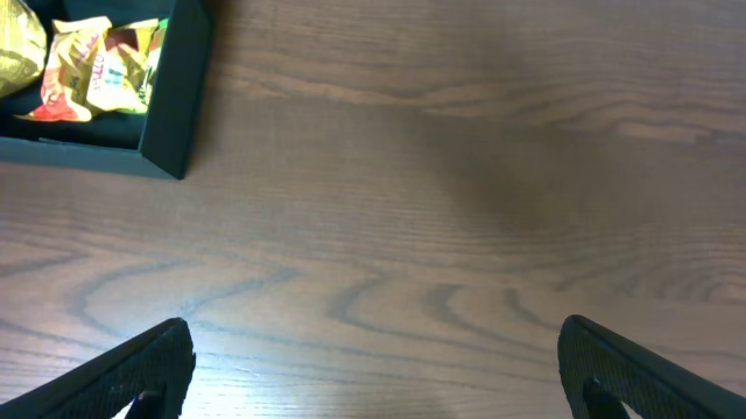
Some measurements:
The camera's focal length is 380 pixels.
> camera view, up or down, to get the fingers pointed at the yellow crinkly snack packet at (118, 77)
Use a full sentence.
For the fingers to point right at the yellow crinkly snack packet at (118, 77), the wrist-cam view says move up.
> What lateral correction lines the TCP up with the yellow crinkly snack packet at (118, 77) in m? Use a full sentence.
The off-center distance of the yellow crinkly snack packet at (118, 77) from the gripper centerline is 0.231 meters to the left.
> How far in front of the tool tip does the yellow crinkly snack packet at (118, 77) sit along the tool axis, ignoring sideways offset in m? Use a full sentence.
Along the tool axis, the yellow crinkly snack packet at (118, 77) sits beyond the tool tip by 0.287 meters.
